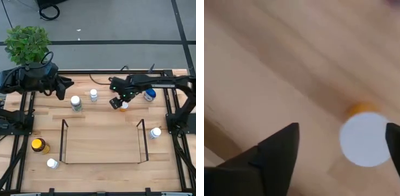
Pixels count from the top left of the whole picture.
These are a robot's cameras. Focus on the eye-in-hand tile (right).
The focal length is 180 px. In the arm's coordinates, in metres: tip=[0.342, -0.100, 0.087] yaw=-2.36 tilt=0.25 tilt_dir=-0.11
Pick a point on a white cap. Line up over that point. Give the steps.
White cap: at (364, 138)
Spot straight below the gripper: (351, 101)
Error right in the picture ≈ 0.014 m
Error up in the picture ≈ -0.018 m
Picture right, in the arm's axes = (cos(yaw), sin(yaw)) = (cos(-2.36), sin(-2.36)) = (-0.710, -0.704)
Picture up, in the arm's axes = (-sin(yaw), cos(yaw)) = (0.704, -0.710)
Move = error right · picture right + error up · picture up = 0.014 · (-0.710, -0.704) + (-0.018) · (0.704, -0.710) = (-0.023, 0.003) m
Target = tip + move = (0.342, -0.100) + (-0.023, 0.003) = (0.319, -0.097) m
Distance to move = √((-0.023)² + 0.003²) = 0.023 m
Lined up before the move (within 0.02 m)? 0.023 ≥ 0.02, so no
